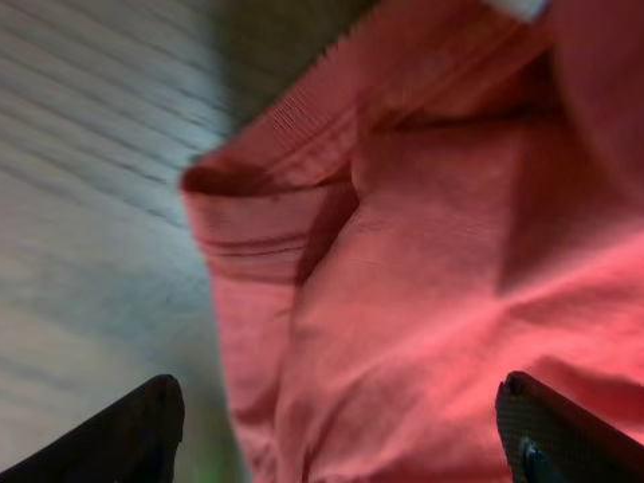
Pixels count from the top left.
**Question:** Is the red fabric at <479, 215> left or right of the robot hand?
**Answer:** right

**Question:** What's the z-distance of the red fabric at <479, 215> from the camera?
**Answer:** approx. 102 millimeters

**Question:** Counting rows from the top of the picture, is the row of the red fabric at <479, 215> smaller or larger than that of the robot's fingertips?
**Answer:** smaller

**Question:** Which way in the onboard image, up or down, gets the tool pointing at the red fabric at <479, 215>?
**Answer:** up

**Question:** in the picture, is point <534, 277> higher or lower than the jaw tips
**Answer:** higher

